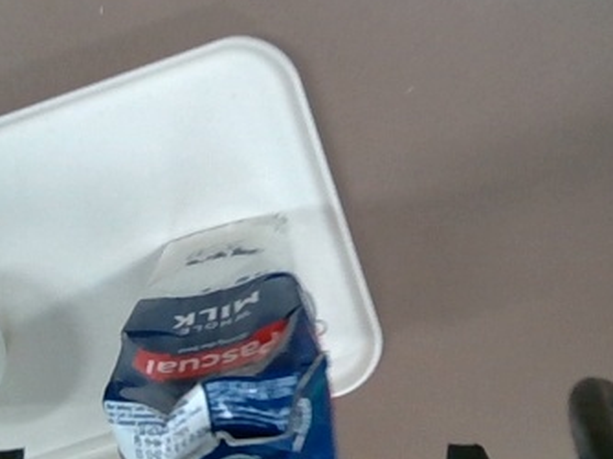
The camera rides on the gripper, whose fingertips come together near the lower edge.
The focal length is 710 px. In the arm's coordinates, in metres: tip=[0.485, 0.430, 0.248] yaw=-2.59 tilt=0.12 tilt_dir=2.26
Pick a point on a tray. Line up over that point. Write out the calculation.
Tray: at (44, 206)
Going straight down, the gripper lands at: (252, 205)
Error right in the image ≈ -0.116 m
Error up in the image ≈ 0.002 m
Image right, in the arm's axes = (cos(yaw), sin(yaw)) = (cos(-2.59), sin(-2.59)) = (-0.852, -0.524)
Image up, in the arm's axes = (-sin(yaw), cos(yaw)) = (0.524, -0.852)
Move = error right × image right + error up × image up = -0.116 × (-0.852, -0.524) + 0.002 × (0.524, -0.852) = (0.100, 0.059) m
New position = tip + move = (0.485, 0.430) + (0.100, 0.059) = (0.585, 0.489) m
Length of the move = √(0.100² + 0.059²) = 0.116 m
Already lined up (within 0.02 m)? 0.116 ≥ 0.02, so no
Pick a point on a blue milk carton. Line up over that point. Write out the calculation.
Blue milk carton: at (215, 397)
Going straight down, the gripper lands at: (252, 205)
Error right in the image ≈ -0.009 m
Error up in the image ≈ -0.015 m
Image right, in the arm's axes = (cos(yaw), sin(yaw)) = (cos(-2.59), sin(-2.59)) = (-0.852, -0.524)
Image up, in the arm's axes = (-sin(yaw), cos(yaw)) = (0.524, -0.852)
Move = error right × image right + error up × image up = -0.009 × (-0.852, -0.524) + (-0.015) × (0.524, -0.852) = (0.000, 0.017) m
New position = tip + move = (0.485, 0.430) + (0.000, 0.017) = (0.485, 0.447) m
Length of the move = √(0.000² + 0.017²) = 0.017 m
Already lined up (within 0.02 m)? 0.017 < 0.02, so yes
